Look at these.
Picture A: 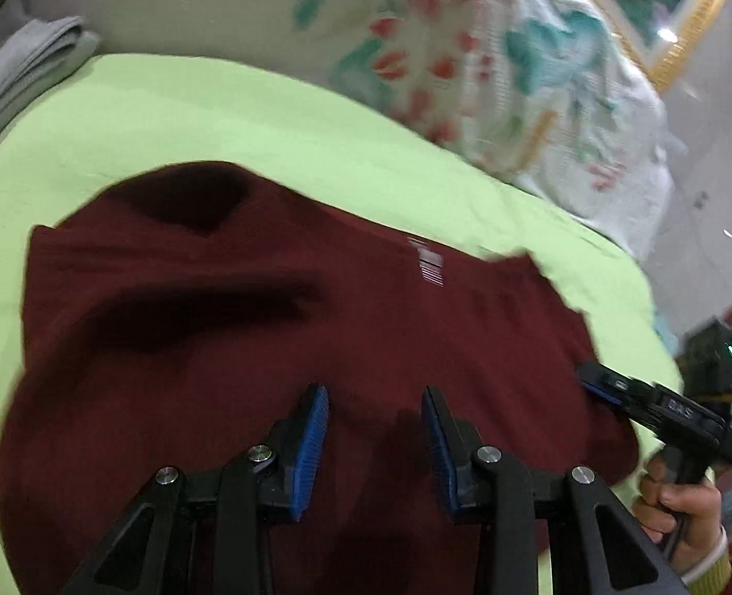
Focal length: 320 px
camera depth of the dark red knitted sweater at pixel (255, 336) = 5.5 inches
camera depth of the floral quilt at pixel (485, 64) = 12.3 inches
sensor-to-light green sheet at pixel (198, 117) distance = 8.5 inches
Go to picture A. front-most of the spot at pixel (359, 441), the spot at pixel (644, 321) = The spot at pixel (359, 441)
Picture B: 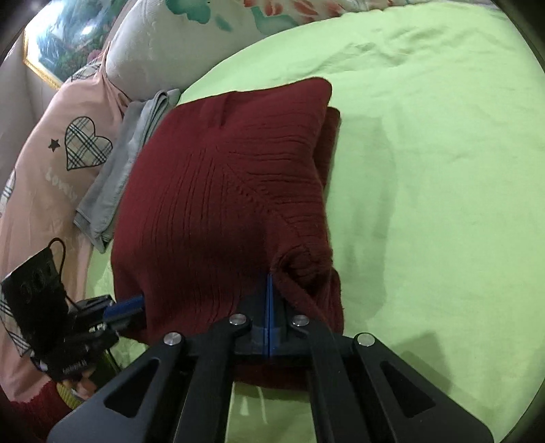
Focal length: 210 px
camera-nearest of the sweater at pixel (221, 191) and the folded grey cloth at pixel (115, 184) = The sweater
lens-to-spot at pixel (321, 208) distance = 4.2 inches
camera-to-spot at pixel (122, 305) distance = 5.5 inches
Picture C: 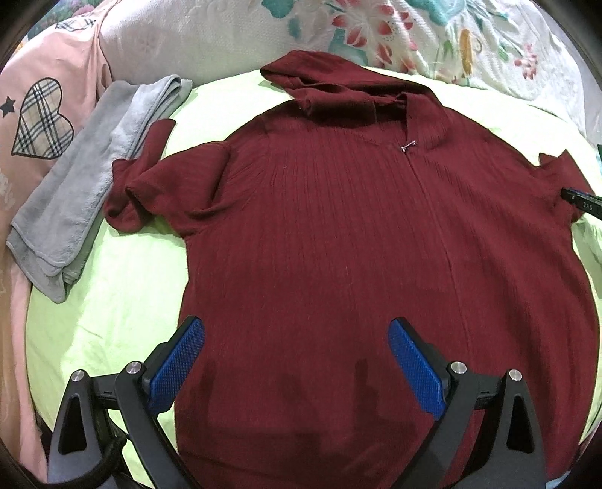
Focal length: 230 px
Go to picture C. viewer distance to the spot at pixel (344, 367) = 5.8 inches
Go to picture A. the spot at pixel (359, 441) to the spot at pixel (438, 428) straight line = 2.0 inches
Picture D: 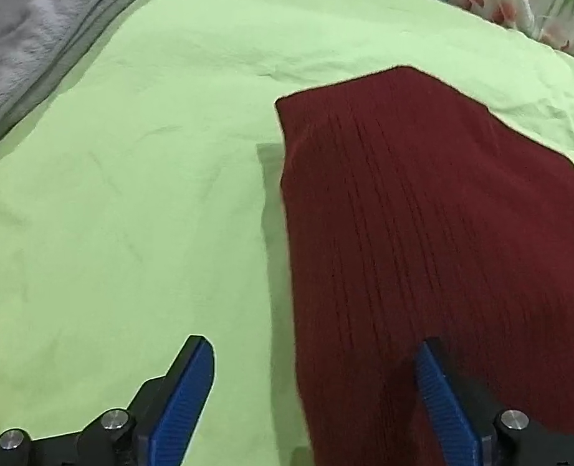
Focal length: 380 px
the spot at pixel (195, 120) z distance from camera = 11.3 inches
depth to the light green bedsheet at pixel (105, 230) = 8.9 inches
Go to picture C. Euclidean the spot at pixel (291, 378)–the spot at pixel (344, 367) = 1.5 inches
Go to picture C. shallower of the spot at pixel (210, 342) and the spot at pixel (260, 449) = The spot at pixel (260, 449)
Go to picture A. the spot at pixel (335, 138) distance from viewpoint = 11.3 inches
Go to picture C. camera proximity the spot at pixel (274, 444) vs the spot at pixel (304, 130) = The spot at pixel (274, 444)
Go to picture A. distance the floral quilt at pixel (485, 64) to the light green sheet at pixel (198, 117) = 13.5 inches
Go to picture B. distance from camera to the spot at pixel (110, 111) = 20.2 inches
